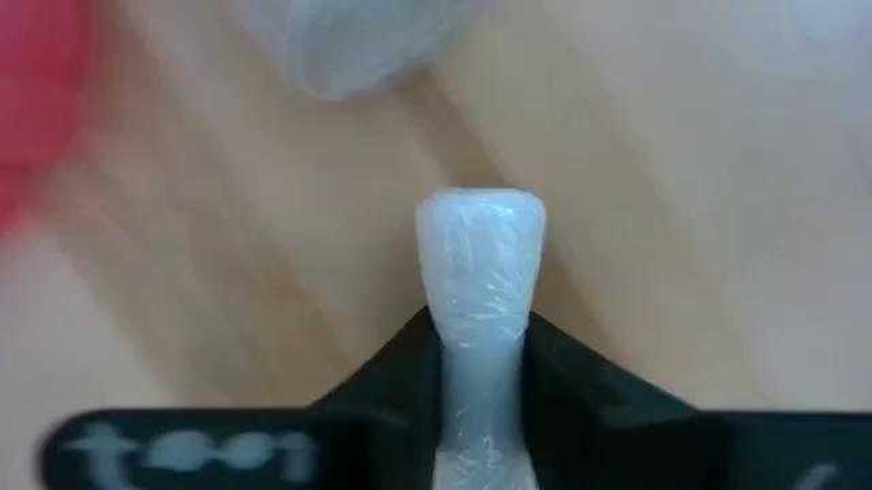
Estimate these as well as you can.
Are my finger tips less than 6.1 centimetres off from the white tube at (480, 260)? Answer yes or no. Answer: yes
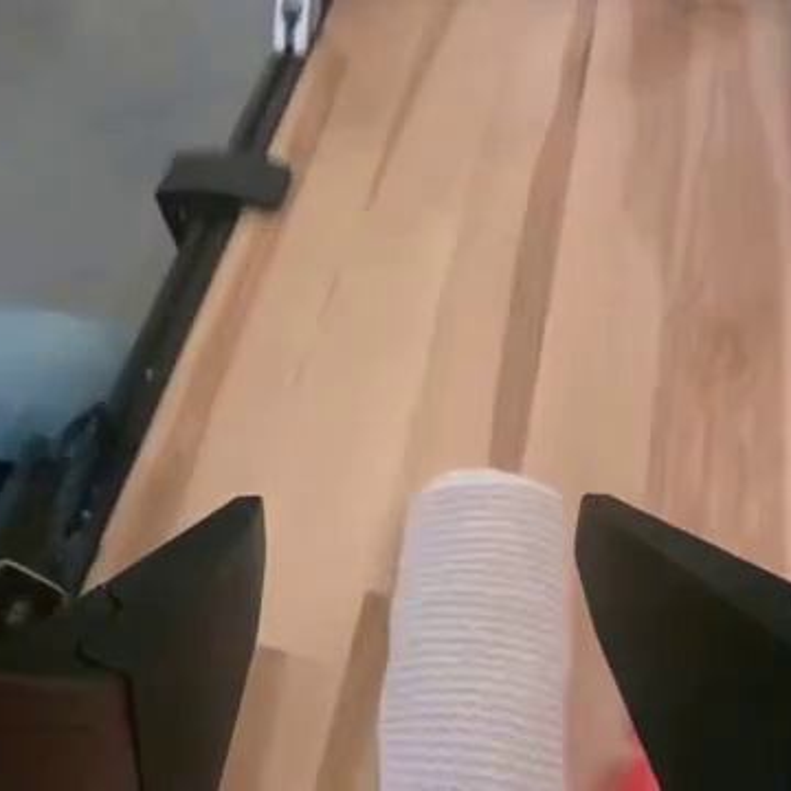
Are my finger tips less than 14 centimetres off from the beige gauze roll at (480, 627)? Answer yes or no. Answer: yes
